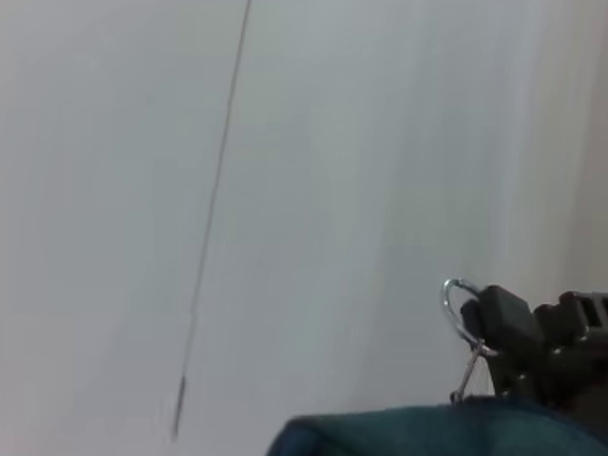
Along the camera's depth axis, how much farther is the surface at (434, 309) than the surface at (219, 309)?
36.4 centimeters
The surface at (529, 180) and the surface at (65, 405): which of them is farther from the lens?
the surface at (529, 180)
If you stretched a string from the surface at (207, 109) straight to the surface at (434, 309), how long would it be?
49.7 centimeters
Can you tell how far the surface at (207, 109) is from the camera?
65.0 centimeters
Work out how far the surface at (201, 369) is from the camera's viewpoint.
70.2 centimeters
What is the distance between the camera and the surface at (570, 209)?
148.0 centimeters
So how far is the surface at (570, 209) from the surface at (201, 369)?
91.6 centimeters
